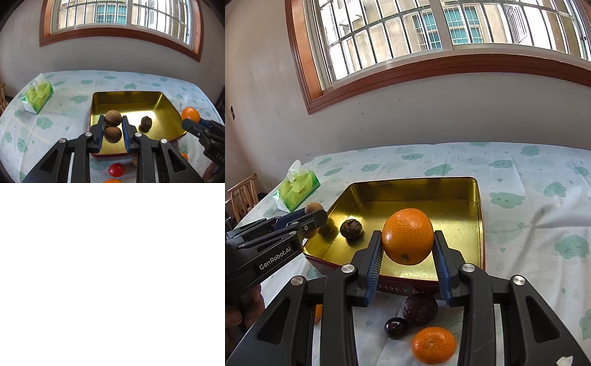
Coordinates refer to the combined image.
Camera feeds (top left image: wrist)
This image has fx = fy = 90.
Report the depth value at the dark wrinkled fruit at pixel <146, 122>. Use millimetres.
Approx. 204 millimetres.
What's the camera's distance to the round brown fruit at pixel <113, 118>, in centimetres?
Approx. 11 centimetres.
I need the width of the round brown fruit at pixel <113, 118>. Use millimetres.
Approx. 23 millimetres.
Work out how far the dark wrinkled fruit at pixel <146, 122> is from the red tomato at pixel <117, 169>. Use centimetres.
Approx. 14 centimetres.
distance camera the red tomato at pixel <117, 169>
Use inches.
Approx. 4 inches.
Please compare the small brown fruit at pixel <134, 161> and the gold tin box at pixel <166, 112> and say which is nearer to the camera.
The small brown fruit.
